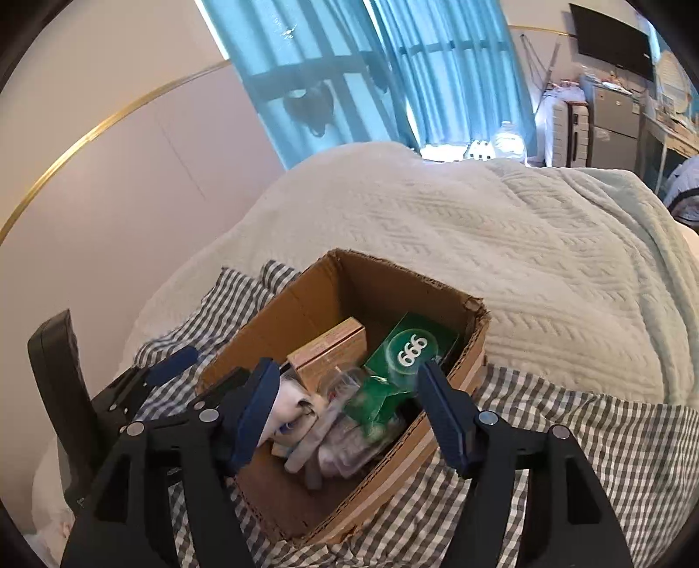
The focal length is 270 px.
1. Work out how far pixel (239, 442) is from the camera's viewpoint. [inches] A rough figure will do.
~3 inches
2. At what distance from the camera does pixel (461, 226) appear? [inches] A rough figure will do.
~18 inches
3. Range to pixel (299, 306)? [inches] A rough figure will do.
~13 inches
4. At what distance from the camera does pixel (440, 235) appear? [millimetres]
~458 millimetres
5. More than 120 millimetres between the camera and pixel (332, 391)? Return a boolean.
true
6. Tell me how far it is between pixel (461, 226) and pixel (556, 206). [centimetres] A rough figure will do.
~22 centimetres
